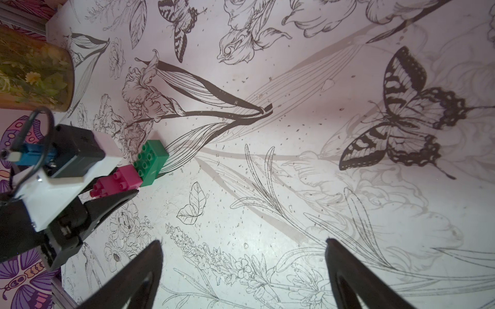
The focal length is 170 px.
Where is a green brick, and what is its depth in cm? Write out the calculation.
Location: (153, 155)
Endpoints: (140, 176), (161, 142)
Size in the image = √((161 − 140)² + (176 − 142)²) = 40 px
Physical size ≈ 5.5 cm
Depth = focal length × physical size ÷ size in the image = 170 × 5.5 ÷ 40 = 23.4 cm
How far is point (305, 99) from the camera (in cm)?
15.7
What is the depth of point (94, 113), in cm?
36.1
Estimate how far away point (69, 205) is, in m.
0.175
